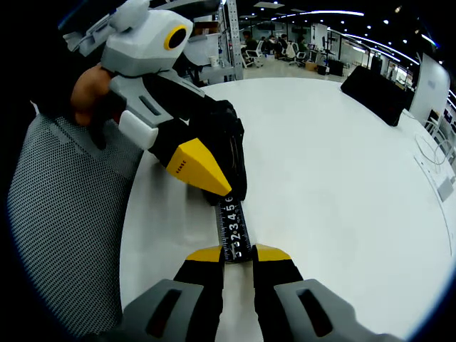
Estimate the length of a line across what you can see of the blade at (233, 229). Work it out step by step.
Physical size ~ 2.4 cm
Edges: (218, 233), (246, 226)
Apparent size = sqrt((246 - 218)**2 + (233 - 226)**2) = 29 px
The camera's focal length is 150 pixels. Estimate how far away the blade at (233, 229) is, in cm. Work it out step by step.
Distance = focal length * physical size / apparent size = 150 * 2.4 / 29 = 12.4 cm
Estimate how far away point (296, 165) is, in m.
0.176
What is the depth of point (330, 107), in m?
0.271
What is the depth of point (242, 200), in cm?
14.6
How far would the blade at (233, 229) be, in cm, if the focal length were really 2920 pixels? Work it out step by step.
Distance = focal length * physical size / apparent size = 2920 * 2.4 / 29 = 241.7 cm
